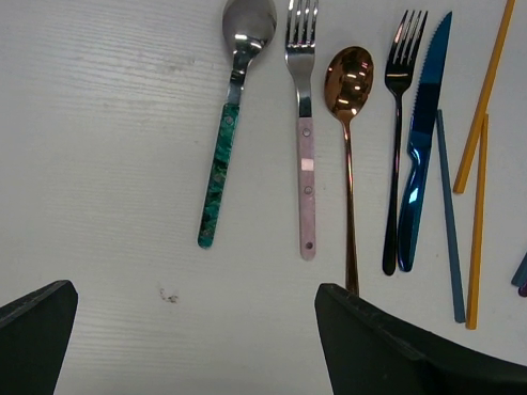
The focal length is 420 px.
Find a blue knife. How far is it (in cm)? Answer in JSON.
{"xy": [422, 141], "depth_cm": 34.6}
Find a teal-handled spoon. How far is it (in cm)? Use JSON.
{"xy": [230, 130], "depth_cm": 32.6}
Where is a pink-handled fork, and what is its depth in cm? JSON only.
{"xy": [304, 141], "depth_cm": 33.6}
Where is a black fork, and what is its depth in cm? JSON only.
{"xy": [396, 152], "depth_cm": 34.6}
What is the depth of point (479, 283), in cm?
36.7
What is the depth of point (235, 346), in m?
0.36
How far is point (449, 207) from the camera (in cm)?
35.5
